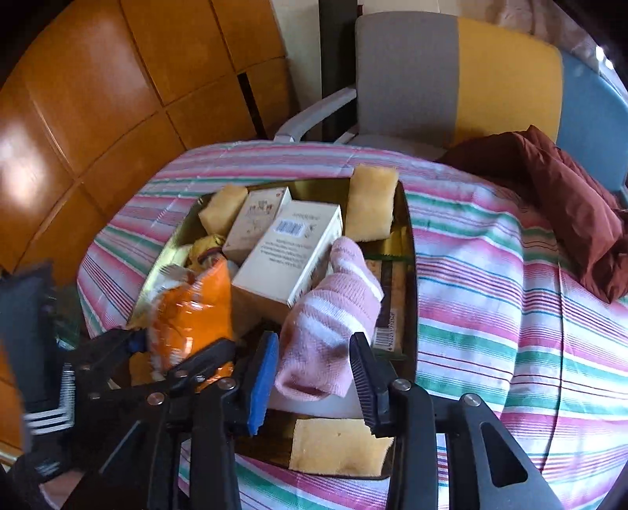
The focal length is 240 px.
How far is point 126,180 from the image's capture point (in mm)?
589

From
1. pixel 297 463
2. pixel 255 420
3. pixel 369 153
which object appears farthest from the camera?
pixel 369 153

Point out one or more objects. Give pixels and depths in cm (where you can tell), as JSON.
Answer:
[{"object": "striped cloth", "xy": [491, 283], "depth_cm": 20.1}, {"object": "chair", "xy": [432, 79], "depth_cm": 52.8}, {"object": "pink striped sock", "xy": [333, 310], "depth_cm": 14.0}, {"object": "maroon cloth", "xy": [569, 208]}, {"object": "white box", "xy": [286, 255], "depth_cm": 18.2}]

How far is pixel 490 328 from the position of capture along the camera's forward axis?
177 millimetres

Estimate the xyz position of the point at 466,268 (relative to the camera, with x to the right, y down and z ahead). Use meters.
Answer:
(0.163, -0.002, 0.215)

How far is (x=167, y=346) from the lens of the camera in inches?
5.09

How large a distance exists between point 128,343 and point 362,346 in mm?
178

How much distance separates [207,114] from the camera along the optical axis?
737 millimetres

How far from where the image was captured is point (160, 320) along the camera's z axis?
0.139 m

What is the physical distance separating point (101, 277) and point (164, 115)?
1.994ft

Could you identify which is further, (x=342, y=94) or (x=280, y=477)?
(x=342, y=94)

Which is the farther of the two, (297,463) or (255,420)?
(297,463)

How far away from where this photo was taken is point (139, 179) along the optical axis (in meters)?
0.629

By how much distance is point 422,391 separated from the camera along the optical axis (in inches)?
2.74

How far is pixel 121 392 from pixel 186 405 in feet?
0.103

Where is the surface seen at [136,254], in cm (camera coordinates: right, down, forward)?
(-32.4, -2.9, 36.5)

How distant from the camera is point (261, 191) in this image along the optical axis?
272 mm

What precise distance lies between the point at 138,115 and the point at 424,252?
89.0cm
